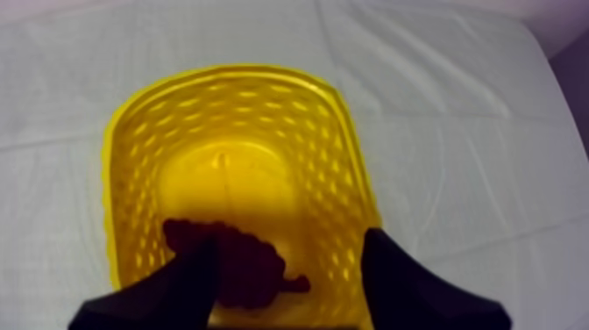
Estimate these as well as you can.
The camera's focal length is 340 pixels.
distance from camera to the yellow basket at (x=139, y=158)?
25cm
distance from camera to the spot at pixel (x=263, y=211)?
31cm
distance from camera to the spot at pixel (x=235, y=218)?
30cm
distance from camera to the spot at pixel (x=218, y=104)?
27cm
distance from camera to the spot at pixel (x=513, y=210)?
37cm
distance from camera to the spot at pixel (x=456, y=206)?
36cm
